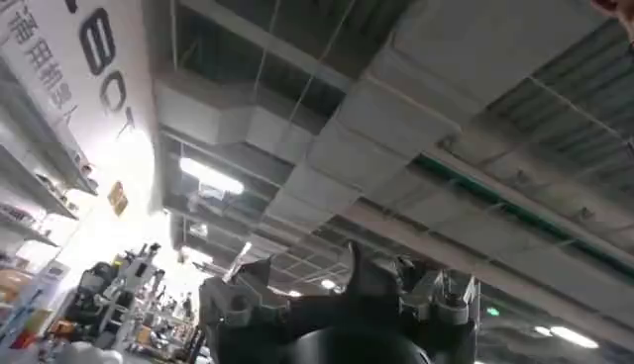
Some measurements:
What's the camera depth reading for point column 474, row 265?
A: 476 cm
B: 131 cm
C: 250 cm
A: 476 cm
